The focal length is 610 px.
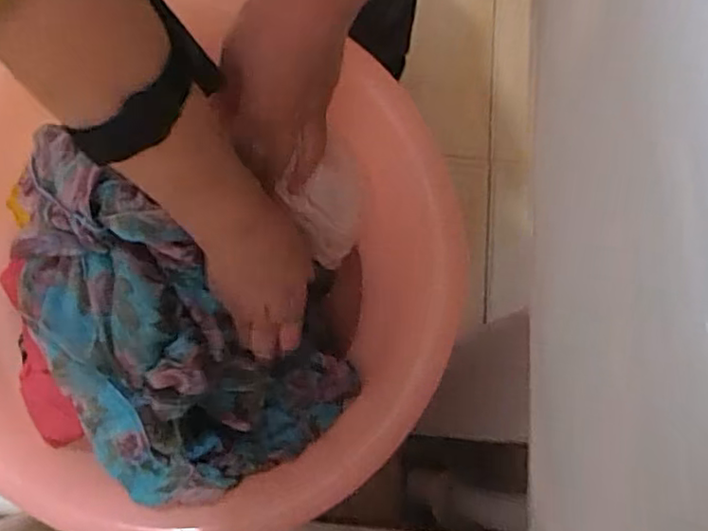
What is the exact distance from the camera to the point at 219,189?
14.50 inches

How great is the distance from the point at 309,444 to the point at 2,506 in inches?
14.34

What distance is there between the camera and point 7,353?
17.62 inches

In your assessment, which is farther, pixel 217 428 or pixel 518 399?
pixel 518 399

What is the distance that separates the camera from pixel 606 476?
11.8 centimetres

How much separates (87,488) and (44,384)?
0.285 feet

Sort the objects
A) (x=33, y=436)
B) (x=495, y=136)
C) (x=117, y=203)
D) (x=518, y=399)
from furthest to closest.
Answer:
(x=495, y=136) → (x=518, y=399) → (x=33, y=436) → (x=117, y=203)

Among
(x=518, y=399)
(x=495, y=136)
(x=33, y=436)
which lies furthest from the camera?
(x=495, y=136)

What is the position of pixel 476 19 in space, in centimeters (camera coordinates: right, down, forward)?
(20.3, -42.1, 110.3)

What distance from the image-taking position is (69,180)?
1.251 feet

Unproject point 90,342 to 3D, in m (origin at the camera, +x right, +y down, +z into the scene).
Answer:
(-0.180, 0.053, 0.393)

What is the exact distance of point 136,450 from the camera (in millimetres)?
404

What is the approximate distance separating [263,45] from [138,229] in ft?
0.45

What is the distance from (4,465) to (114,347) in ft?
0.39

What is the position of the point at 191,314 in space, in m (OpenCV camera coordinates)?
(-0.117, 0.035, 0.423)

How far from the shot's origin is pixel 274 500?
1.439ft

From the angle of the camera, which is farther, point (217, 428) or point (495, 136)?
point (495, 136)

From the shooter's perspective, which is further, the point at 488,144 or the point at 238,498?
the point at 488,144

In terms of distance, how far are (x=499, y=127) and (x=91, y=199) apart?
0.79m

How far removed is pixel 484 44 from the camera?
3.569 feet

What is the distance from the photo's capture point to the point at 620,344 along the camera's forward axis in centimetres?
12.0

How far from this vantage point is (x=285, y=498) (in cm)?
43.9

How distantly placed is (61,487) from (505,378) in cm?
45.2
